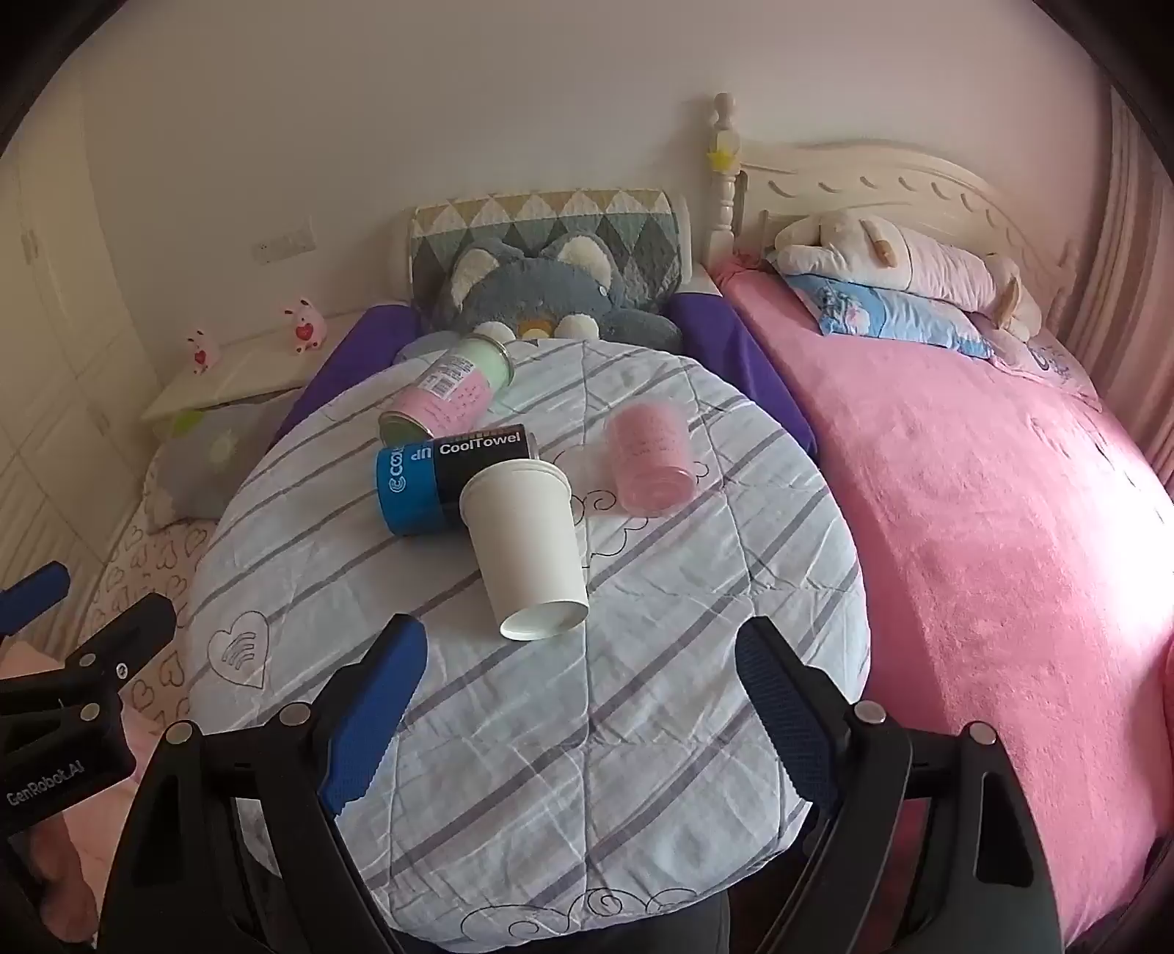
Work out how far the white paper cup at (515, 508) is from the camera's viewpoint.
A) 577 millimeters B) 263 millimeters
B) 263 millimeters

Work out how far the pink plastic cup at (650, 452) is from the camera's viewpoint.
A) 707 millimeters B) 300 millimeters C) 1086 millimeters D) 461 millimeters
B) 300 millimeters

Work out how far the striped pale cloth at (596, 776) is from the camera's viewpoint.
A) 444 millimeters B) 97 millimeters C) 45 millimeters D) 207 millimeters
D) 207 millimeters

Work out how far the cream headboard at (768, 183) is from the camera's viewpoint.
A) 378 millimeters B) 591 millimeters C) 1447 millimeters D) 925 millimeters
D) 925 millimeters

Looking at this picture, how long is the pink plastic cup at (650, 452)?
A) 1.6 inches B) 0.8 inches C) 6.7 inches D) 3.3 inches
D) 3.3 inches

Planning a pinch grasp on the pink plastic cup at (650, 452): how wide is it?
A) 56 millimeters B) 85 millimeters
A) 56 millimeters

